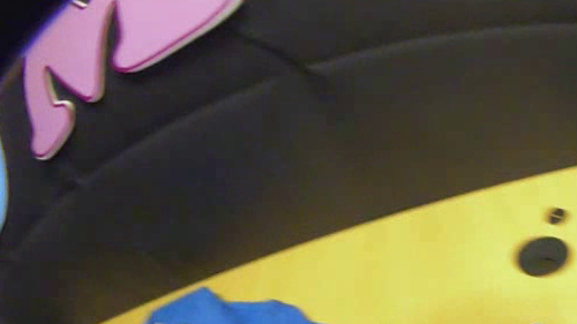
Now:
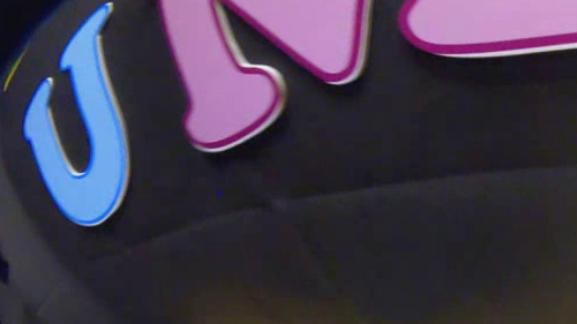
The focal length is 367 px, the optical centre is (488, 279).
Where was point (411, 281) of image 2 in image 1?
[162, 218]
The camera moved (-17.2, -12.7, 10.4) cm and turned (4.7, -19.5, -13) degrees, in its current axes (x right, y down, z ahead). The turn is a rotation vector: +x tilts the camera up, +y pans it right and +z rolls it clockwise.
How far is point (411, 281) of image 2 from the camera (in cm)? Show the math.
Same point in image 1: (162, 218)
Lens distortion: too large to triangulate
Depth by eye ≈ 31.3 cm
